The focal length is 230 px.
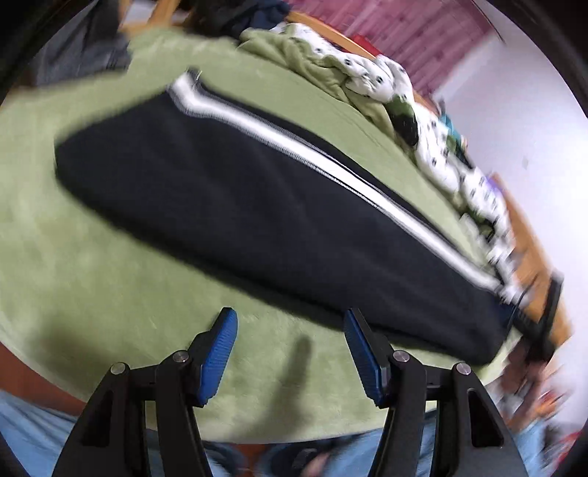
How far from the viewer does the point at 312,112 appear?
39.4cm

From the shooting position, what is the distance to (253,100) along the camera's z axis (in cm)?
29.3

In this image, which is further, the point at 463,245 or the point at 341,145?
the point at 463,245

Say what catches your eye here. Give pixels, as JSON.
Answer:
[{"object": "green blanket", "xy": [91, 293]}, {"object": "pants", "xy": [257, 205]}]

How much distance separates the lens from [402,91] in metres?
0.604

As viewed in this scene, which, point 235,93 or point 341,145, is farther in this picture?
point 341,145

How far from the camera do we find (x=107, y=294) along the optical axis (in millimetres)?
83

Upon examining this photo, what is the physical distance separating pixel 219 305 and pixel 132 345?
53mm

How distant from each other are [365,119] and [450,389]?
0.812 m

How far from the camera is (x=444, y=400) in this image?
0.176 feet

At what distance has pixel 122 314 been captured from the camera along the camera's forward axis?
0.085 m

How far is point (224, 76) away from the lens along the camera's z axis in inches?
12.16

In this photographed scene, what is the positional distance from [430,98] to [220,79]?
2.498 m

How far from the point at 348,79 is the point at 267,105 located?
53.0cm

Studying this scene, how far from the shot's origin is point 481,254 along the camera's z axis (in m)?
0.719

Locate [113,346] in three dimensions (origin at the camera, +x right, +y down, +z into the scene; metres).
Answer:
(-0.082, 0.043, 0.074)

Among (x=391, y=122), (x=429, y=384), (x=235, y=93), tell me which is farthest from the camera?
(x=391, y=122)

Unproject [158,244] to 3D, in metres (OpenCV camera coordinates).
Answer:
(-0.076, -0.005, 0.114)
